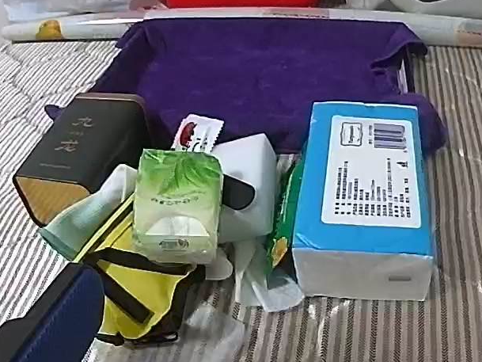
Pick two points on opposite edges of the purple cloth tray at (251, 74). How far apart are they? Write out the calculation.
Physical size: about 32.4 cm
Opposite edges: (96, 83), (398, 86)
Size in the image = sqrt((398 - 96)^2 + (86 - 83)^2) = 302 px
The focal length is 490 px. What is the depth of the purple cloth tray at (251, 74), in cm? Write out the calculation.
Depth = focal length * physical size / size in the image = 490 * 32.4 / 302 = 52.6 cm
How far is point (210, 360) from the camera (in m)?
0.288
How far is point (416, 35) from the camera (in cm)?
56.3
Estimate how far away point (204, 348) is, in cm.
29.5
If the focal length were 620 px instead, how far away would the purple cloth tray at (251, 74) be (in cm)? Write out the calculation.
Depth = focal length * physical size / size in the image = 620 * 32.4 / 302 = 66.5 cm
